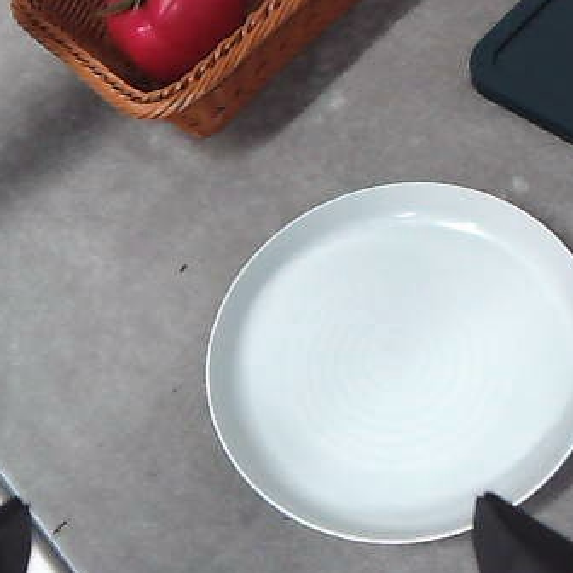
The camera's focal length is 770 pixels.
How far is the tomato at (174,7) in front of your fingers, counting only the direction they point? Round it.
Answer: The remaining forward travel before the fingers are even with the tomato at (174,7) is 39 cm.
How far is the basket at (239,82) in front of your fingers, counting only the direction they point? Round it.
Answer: The remaining forward travel before the fingers are even with the basket at (239,82) is 38 cm.
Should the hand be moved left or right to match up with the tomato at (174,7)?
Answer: The tomato at (174,7) is positioned to the gripper's left.
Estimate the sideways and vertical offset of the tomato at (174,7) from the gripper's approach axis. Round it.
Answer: Aligning the claw with the tomato at (174,7) in the tool frame takes 5 cm to the left and 9 cm up.
